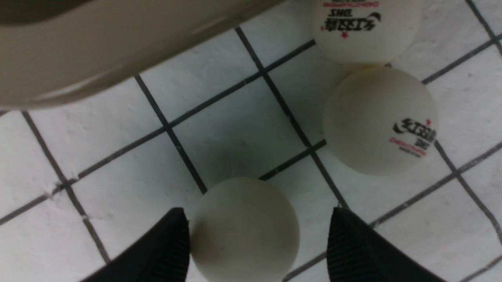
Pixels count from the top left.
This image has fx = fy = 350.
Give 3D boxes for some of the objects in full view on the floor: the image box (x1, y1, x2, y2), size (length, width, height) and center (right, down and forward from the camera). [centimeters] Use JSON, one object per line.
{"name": "white ping pong ball", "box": [323, 67, 438, 175], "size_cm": [3.5, 3.3, 3.8], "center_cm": [4.4, -0.6, 13.1]}

